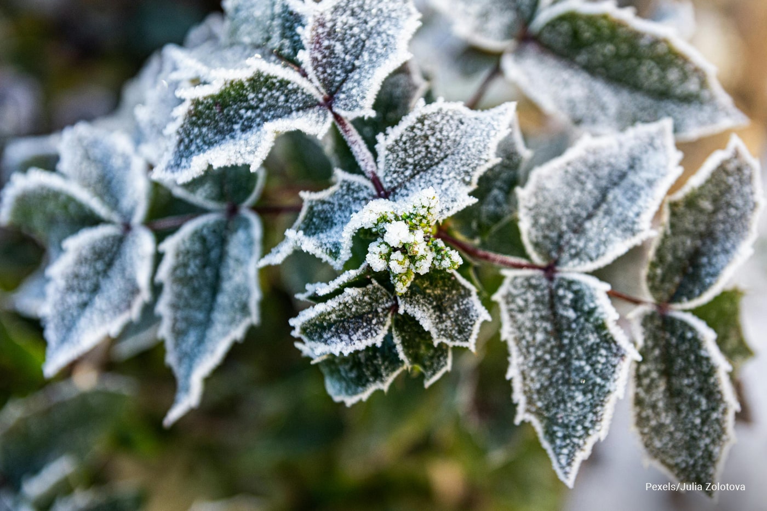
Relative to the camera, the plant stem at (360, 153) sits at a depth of 7.8 in.
